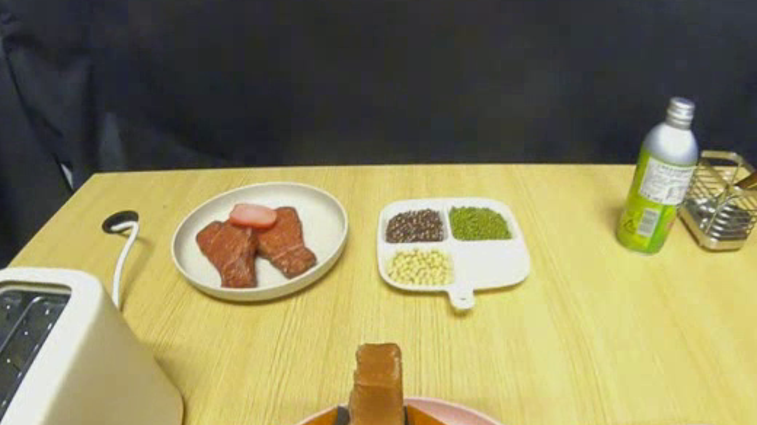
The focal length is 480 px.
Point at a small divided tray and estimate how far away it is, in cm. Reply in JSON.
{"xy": [486, 259], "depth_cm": 48.2}
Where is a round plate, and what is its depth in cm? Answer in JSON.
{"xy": [280, 194], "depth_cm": 59.4}
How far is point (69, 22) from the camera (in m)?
0.70
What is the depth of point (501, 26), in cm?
62.4
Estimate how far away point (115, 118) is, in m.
0.85
